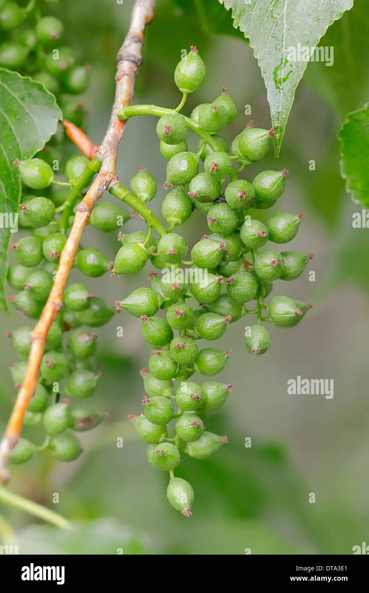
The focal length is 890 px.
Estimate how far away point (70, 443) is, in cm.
20.1
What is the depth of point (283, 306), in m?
0.18
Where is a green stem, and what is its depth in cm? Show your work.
Location: (137, 207)
Edges: (112, 185), (166, 232)
Apparent size = √((166 - 112)² + (232 - 185)²) = 72 px
Real size ≈ 1.4 cm
Distance from the camera = focal length × real size / apparent size = 890 × 1.4 / 72 = 17.3 cm
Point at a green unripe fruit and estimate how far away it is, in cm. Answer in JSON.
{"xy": [190, 71], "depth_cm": 17.5}
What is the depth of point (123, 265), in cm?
17.2
